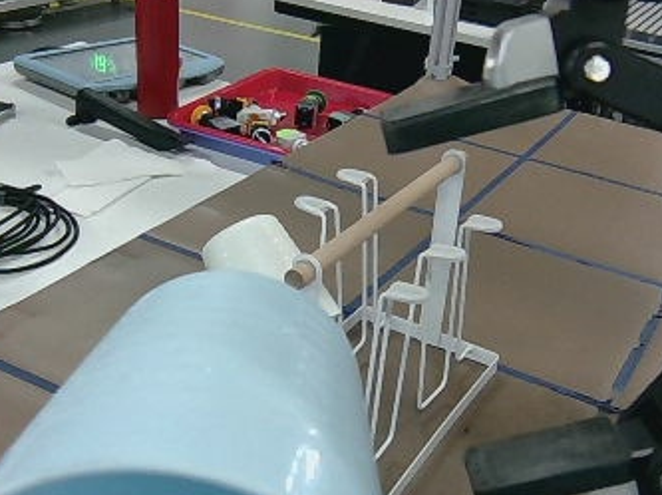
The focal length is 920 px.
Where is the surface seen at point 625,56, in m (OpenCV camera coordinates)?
(0.059, -0.038, 0.187)

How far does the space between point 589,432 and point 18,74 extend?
1473mm

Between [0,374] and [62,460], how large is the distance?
0.623 m

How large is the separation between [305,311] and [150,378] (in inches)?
2.18

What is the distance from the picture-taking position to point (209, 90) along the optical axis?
5.077ft

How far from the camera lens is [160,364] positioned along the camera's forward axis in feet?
0.522

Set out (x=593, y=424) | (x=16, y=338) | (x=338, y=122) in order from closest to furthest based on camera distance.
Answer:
(x=593, y=424) < (x=16, y=338) < (x=338, y=122)

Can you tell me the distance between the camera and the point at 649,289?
0.924 metres

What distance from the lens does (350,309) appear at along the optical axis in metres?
0.820

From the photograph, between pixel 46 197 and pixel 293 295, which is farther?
pixel 46 197

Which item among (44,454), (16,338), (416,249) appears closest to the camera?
(44,454)

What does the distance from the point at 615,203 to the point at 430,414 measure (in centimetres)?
50.3

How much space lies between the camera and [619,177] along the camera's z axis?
1171 mm

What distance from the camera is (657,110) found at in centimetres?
19.0

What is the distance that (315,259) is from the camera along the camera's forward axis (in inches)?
21.26

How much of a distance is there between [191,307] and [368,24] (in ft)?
6.637

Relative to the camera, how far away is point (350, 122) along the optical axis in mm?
1268

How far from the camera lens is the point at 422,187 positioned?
66.4 centimetres

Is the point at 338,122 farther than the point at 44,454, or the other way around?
the point at 338,122

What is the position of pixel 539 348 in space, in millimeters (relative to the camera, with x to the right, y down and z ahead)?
(184, 89, 810)

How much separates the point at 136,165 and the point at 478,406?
69.7 centimetres

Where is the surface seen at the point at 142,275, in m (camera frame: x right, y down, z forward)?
(-0.177, 0.026, 0.861)

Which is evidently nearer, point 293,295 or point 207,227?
point 293,295
